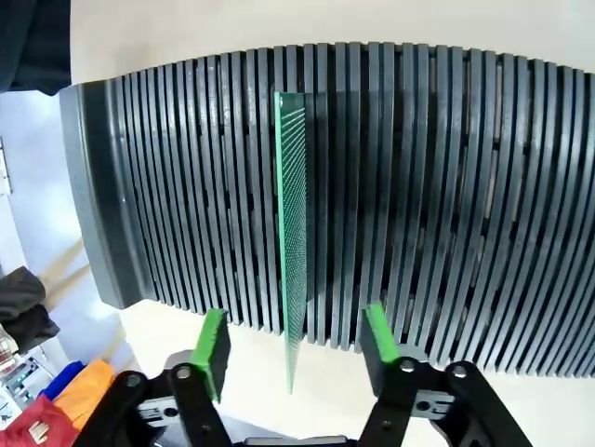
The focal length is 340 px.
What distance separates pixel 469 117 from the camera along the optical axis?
0.442ft

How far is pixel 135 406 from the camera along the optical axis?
83 millimetres

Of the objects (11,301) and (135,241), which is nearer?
(135,241)

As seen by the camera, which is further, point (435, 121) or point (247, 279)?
point (247, 279)

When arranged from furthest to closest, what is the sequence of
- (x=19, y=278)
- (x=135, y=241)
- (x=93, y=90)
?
(x=19, y=278)
(x=135, y=241)
(x=93, y=90)

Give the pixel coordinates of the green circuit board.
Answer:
[293, 270]

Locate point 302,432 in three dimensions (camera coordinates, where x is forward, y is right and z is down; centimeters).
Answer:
(28.6, 0.5, 19.8)

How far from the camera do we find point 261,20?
170 millimetres

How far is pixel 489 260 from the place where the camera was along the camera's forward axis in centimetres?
15.1

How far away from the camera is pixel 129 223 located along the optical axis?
0.230 m

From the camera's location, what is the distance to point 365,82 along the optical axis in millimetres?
149

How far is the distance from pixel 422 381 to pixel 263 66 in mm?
156

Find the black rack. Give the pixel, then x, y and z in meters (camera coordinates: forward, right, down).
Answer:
(446, 186), at (0.148, 0.071, -0.020)

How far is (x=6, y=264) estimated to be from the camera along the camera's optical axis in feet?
6.726

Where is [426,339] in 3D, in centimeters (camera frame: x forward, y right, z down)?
(18.1, 7.6, 6.5)

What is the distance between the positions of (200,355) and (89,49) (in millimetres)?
267

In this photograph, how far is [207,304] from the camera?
0.230 meters

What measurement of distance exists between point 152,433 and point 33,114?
7.862 feet

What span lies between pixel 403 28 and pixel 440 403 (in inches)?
6.60
